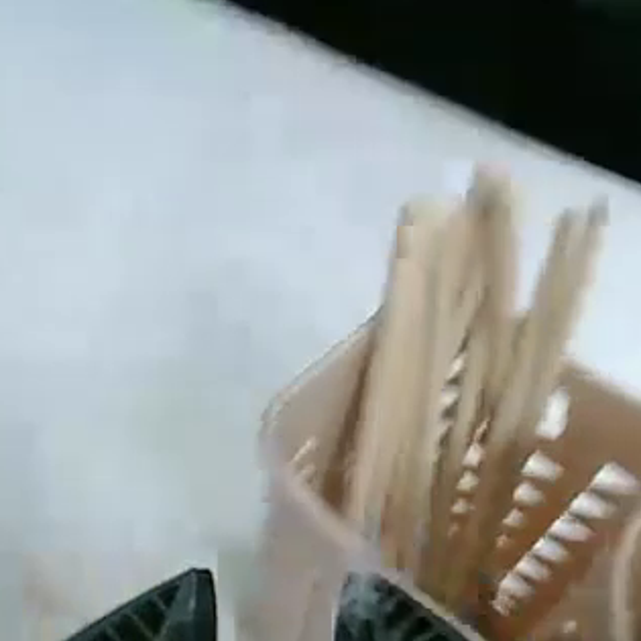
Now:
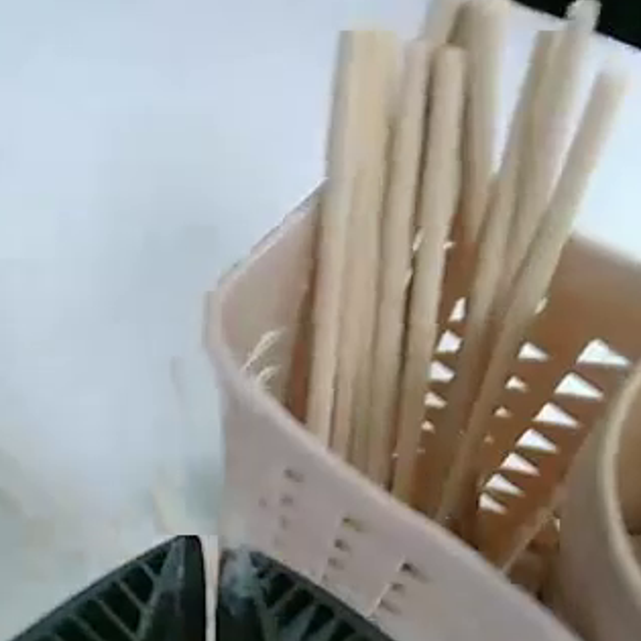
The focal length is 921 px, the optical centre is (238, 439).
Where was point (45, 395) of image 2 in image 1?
[99, 394]
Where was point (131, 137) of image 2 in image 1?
[201, 152]
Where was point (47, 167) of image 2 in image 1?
[118, 173]
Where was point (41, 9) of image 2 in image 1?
[125, 17]
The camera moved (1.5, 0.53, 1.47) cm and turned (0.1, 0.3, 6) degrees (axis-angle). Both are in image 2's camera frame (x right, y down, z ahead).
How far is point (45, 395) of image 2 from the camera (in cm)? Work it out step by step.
In image 1: (99, 394)
Lens distortion: small
With the camera's turn undone = (99, 394) rotated by (-0.1, -0.3, -6) degrees = (90, 411)
Disparity in x = 90 - 45 = 45 px
Pixels from centre = 90 - 238 = -148 px
Depth = (focal length × move right - pixels from centre × move ahead) / disparity = (921 × 1.5 - (-148) × 1.47) / 45 = (1381.5 - (-217.56)) / 45 = 1599.06 / 45 = 35.5 cm
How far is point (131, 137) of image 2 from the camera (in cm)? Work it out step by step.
In image 1: (201, 152)
Lens distortion: small
With the camera's turn undone = (201, 152) rotated by (-0.1, -0.3, -6) degrees = (166, 159)
Disparity in x = 166 - 131 = 35 px
Pixels from centre = 166 - 238 = -72 px
Depth = (focal length × move right - pixels from centre × move ahead) / disparity = (921 × 1.5 - (-72) × 1.47) / 35 = (1381.5 - (-105.84)) / 35 = 1487.34 / 35 = 42.5 cm
